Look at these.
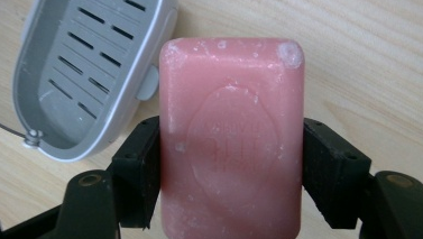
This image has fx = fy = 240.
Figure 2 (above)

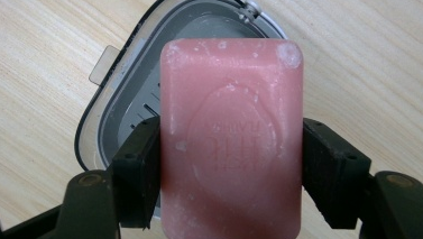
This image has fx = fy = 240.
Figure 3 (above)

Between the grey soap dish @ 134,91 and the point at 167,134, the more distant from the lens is the grey soap dish @ 134,91.
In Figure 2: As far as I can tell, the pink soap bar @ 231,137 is 0.08 m from the camera.
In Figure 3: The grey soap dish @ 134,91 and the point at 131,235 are 0.13 m apart.
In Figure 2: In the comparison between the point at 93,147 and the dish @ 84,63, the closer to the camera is the point at 93,147.
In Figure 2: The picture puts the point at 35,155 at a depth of 0.20 m.
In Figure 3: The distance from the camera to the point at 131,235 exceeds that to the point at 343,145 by 0.13 m.
